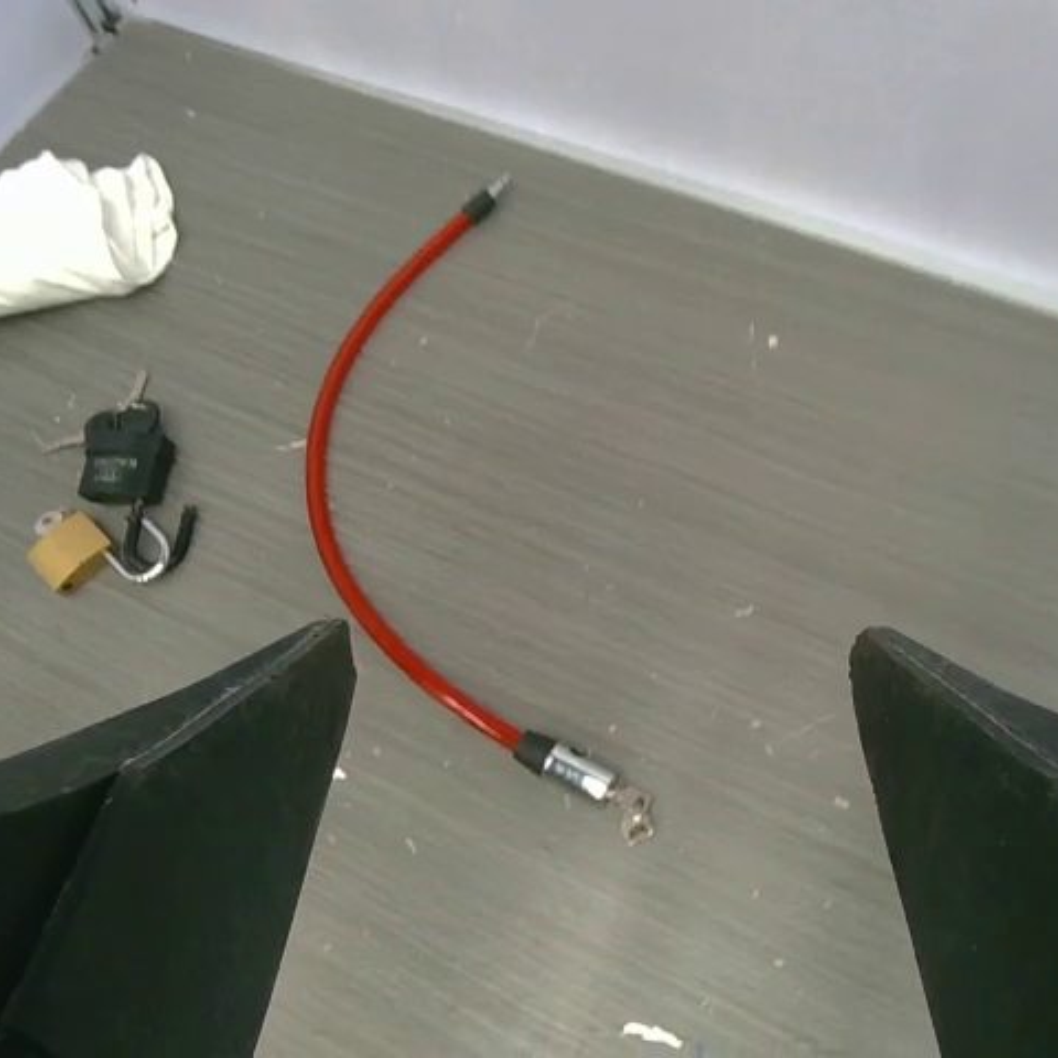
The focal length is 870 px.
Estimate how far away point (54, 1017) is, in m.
0.073
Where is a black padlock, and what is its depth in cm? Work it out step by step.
Location: (126, 472)
Edge pixels: (84, 448), (172, 457)
Size in pixels = √((172 - 84)² + (457 - 448)²) = 88 px
True size ≈ 6.0 cm
Distance from the camera = focal length · true size / size in pixels = 870 · 6.0 / 88 = 59.3 cm
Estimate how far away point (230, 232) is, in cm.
71.4
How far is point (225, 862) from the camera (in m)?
0.102
